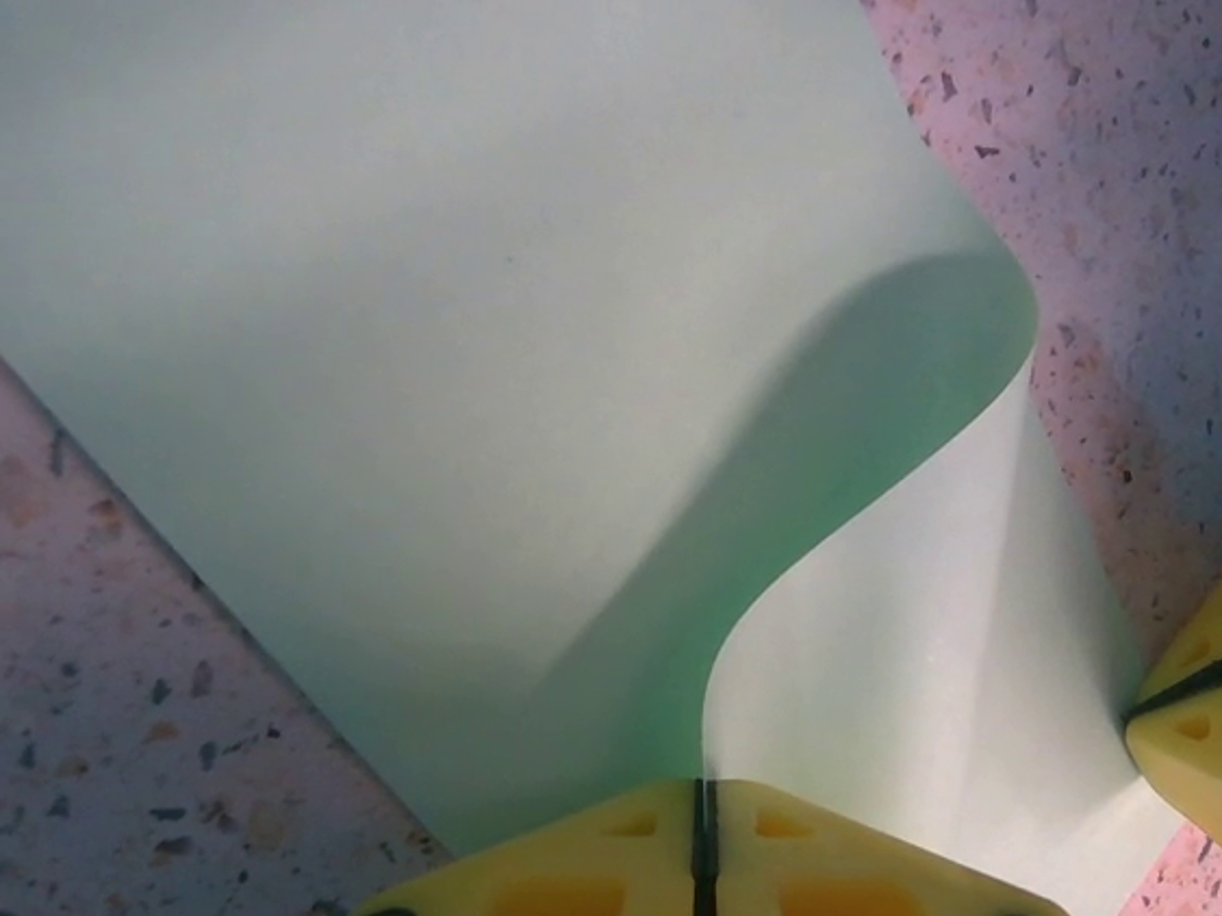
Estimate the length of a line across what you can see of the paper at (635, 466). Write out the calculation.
Physical size ≈ 11.5 cm
Endpoints: (100, 466), (1053, 466)
Size in the image = 1053 − 100 = 953 px
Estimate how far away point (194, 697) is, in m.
0.075
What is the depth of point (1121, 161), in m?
0.125
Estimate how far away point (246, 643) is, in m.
0.077
